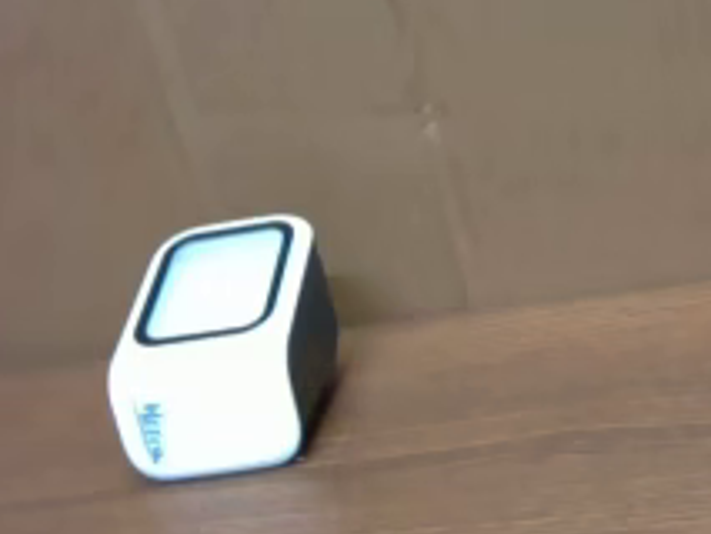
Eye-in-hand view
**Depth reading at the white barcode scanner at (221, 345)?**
21.2 in.

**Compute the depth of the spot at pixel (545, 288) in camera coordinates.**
25.4 in.

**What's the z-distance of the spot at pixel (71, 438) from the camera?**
25.3 in.

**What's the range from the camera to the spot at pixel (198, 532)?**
20.1 in.

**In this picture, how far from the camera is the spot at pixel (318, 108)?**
25.4 in.

